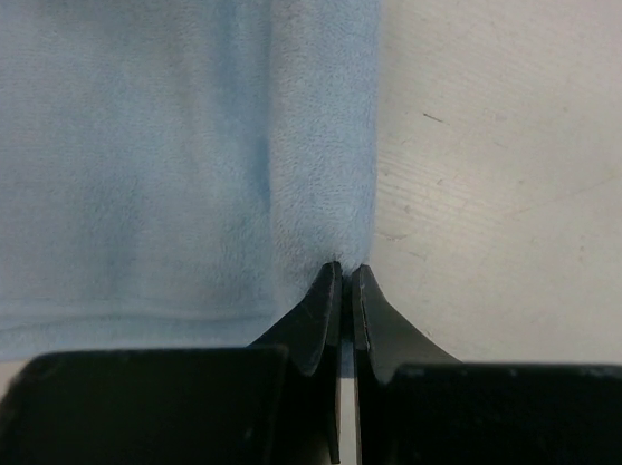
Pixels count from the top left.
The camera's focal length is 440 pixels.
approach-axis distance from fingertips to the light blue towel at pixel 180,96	7cm
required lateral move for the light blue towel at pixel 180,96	left
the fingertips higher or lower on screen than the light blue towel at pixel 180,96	lower
